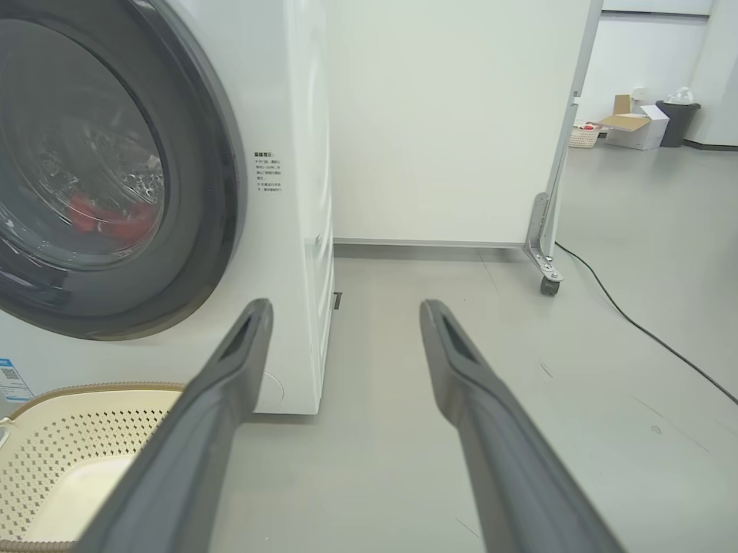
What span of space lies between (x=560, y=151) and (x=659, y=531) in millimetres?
857

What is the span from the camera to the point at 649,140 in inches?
108.81

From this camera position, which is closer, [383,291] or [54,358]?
[54,358]

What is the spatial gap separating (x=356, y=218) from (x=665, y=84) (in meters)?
2.998

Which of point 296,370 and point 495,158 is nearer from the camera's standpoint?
point 296,370

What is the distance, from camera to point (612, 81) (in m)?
2.889

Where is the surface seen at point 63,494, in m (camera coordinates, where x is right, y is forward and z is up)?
(-0.443, 0.470, -0.316)

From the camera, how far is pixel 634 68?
2852 millimetres

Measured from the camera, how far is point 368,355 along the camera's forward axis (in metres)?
0.801

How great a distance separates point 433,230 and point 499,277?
237 millimetres

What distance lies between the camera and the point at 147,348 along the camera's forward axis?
530 millimetres

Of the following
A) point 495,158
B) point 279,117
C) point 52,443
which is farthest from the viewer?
point 495,158

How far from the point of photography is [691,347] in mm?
860

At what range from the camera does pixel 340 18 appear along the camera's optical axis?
88.7 cm

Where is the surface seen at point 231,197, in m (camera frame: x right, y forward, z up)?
(-0.149, 0.400, 0.086)

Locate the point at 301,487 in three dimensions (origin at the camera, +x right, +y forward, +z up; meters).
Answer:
(-0.100, 0.523, -0.311)

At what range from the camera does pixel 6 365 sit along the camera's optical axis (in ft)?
1.778

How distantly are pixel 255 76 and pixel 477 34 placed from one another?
28.83 inches

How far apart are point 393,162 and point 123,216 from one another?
0.712 m

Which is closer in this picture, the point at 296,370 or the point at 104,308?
the point at 104,308

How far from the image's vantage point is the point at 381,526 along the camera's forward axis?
47.9 centimetres

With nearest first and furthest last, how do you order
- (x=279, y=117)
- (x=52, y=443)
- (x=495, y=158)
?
1. (x=279, y=117)
2. (x=52, y=443)
3. (x=495, y=158)

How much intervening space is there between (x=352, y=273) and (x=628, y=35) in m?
2.913
